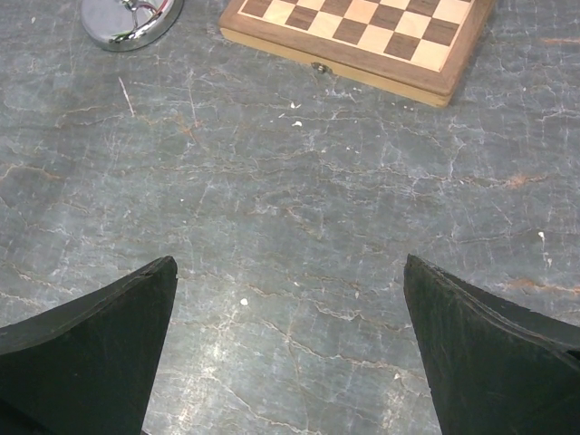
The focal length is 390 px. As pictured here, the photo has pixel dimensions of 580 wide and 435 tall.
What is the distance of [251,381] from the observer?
0.366 metres

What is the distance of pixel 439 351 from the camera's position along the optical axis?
114mm

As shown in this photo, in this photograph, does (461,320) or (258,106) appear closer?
(461,320)

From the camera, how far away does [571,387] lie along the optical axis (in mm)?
60

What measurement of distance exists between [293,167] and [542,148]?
0.250m

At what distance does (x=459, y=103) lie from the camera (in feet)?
1.352

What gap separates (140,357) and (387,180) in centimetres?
33.0

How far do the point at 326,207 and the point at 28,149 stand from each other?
39.5 cm

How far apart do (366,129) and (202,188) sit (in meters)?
0.192

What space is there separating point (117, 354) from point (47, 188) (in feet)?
1.510

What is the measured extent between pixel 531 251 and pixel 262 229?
0.257 metres

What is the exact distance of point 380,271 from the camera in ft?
1.230

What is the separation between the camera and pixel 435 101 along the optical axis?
1.340 ft

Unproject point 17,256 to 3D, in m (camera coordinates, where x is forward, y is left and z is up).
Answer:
(0.456, 0.319, -0.045)

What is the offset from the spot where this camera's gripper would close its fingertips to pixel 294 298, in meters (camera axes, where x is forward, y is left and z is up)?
(0.232, -0.005, -0.061)

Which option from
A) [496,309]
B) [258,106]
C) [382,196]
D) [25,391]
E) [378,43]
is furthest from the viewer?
[258,106]

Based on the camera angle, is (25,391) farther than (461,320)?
No

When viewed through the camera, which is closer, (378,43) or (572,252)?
(572,252)

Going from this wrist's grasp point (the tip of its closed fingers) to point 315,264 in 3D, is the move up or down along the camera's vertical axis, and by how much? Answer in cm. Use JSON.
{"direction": "down", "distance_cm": 2.9}

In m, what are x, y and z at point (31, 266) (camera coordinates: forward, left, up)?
(0.448, 0.298, -0.057)

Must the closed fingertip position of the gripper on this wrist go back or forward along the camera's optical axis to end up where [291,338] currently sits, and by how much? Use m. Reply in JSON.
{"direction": "forward", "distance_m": 0.221}

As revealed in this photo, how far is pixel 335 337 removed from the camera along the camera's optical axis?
1.194ft

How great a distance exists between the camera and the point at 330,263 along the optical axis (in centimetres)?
38.6

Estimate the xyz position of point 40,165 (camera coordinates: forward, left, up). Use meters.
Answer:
(0.490, 0.314, 0.066)

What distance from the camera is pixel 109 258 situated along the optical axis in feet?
1.420

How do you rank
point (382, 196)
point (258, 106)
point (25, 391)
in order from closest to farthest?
1. point (25, 391)
2. point (382, 196)
3. point (258, 106)

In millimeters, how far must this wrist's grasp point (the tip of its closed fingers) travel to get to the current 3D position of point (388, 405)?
254
